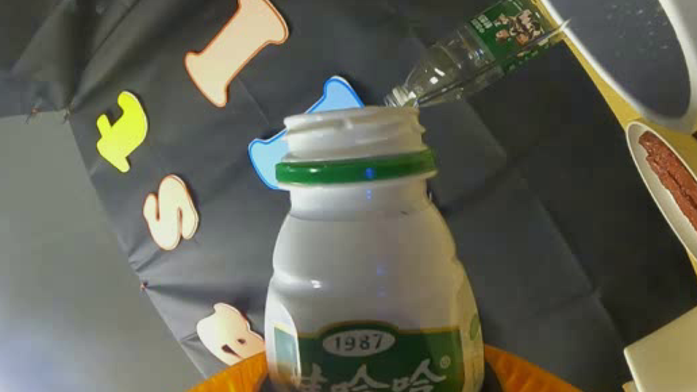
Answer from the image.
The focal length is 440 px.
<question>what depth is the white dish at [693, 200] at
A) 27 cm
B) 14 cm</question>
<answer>A)</answer>
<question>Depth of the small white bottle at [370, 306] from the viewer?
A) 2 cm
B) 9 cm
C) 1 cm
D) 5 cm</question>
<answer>B)</answer>
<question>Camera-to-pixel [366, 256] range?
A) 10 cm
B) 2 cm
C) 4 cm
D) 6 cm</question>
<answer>A)</answer>
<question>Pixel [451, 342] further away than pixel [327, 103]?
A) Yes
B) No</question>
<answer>B)</answer>
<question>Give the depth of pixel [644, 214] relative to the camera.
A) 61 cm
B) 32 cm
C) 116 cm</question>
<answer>A)</answer>
